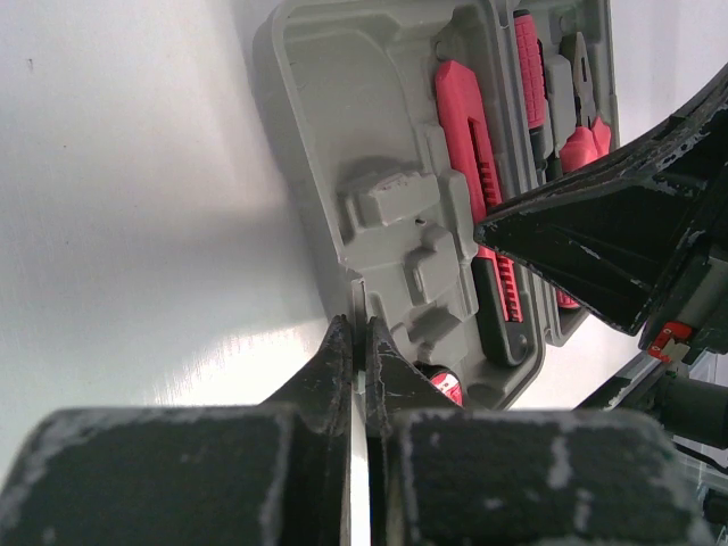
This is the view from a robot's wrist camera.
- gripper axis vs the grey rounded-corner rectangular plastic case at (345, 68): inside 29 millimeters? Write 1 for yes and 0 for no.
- 0
